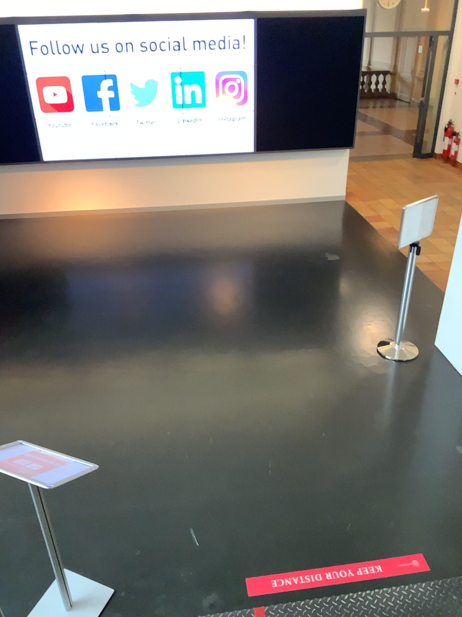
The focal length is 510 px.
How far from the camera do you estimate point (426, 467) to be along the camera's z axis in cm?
334

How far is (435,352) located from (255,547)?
2491 millimetres

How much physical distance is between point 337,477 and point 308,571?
688 millimetres

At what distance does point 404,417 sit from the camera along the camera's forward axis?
3762 mm

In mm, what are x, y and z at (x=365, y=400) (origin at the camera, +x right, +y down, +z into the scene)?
(1048, 758, 3953)

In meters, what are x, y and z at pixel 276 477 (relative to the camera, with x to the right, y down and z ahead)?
(0.30, 1.13, 3.30)

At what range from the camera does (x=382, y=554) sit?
281 centimetres

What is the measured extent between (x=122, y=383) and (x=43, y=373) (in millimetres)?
705

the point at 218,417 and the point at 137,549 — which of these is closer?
the point at 137,549

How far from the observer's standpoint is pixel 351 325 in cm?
490

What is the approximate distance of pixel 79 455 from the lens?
3.44 meters

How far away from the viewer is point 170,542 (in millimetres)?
2898

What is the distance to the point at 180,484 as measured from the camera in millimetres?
3260

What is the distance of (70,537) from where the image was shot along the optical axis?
9.61 ft

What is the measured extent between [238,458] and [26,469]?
1696 millimetres

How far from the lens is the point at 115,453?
350 cm

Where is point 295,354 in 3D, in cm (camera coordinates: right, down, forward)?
(58, 46, 450)

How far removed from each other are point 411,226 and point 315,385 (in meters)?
1.50

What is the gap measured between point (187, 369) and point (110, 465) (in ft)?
3.80
